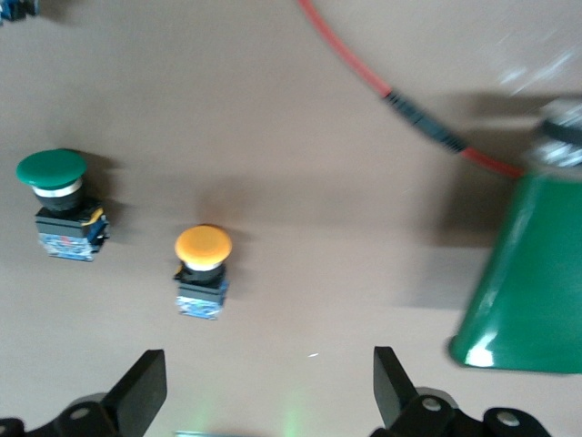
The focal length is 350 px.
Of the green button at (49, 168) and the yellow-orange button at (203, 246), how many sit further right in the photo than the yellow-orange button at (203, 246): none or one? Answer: None
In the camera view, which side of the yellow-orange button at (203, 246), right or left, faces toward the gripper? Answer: Right
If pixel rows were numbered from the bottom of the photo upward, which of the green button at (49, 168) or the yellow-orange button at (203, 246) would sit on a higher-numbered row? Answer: The green button
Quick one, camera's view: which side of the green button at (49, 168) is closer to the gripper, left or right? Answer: Right
